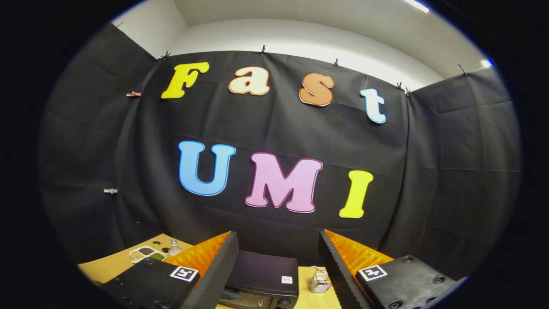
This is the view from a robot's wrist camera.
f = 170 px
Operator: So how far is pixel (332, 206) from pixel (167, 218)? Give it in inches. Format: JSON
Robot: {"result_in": 34.2}
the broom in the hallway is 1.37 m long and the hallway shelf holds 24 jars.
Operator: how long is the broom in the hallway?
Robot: the broom in the hallway is 1.37 m long.
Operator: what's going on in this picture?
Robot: a fisheye view past two gripper jaws shows a table with a black boxy object and a few small things on it, in front of a black cloth with big colorful letters.
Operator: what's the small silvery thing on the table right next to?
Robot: the black boxy object
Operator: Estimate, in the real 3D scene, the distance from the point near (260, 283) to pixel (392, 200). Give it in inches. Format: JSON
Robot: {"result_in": 35.2}
